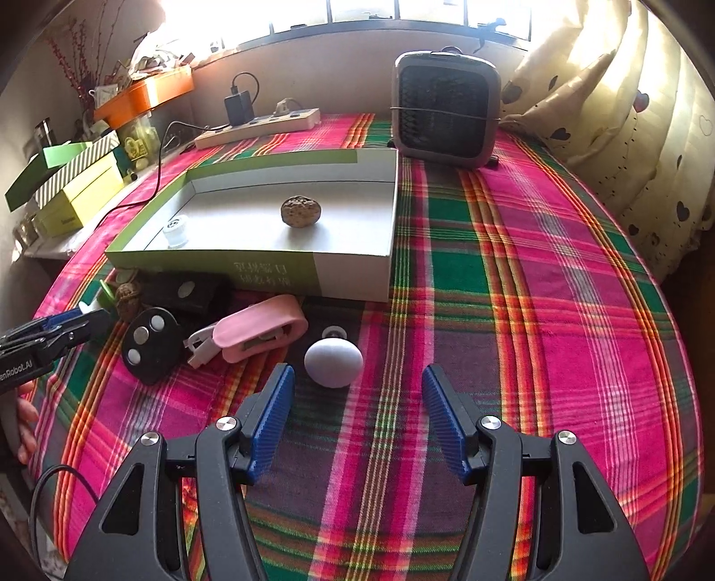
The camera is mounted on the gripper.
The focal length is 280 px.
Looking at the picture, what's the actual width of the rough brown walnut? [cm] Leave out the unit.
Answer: 3.0
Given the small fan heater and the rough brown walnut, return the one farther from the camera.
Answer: small fan heater
